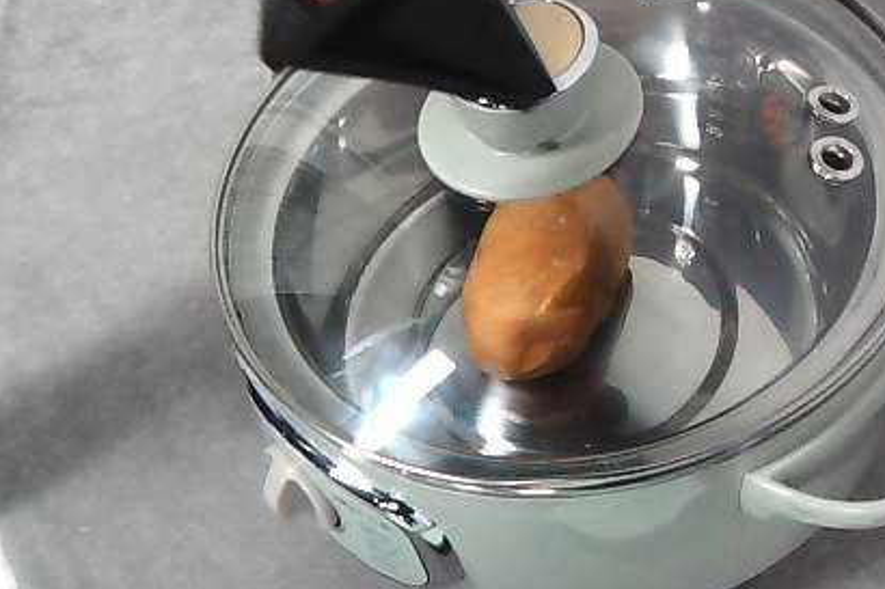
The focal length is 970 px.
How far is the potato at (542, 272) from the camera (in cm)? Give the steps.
Actual span: about 5.8 cm
Edges: (478, 251), (615, 297)
Span in the image = sqrt((615 - 478)^2 + (297 - 251)^2) = 145 px
Distance from the camera = focal length * actual span / span in the image = 970 * 5.8 / 145 = 38.8 cm
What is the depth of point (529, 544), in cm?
31.0
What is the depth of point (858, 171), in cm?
32.2
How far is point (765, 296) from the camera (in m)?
0.393
